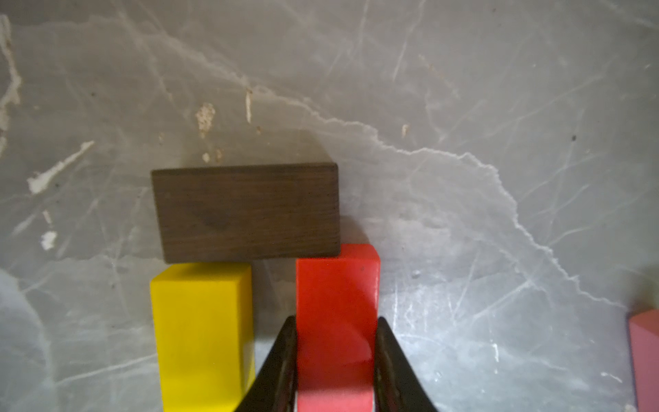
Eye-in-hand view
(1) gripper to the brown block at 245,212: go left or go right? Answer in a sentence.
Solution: To reach the brown block at 245,212, the hand has to go left.
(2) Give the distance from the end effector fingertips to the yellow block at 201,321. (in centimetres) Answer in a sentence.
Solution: The yellow block at 201,321 sits 4.9 cm from the gripper's fingertips.
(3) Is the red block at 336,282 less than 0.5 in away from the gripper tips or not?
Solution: No.
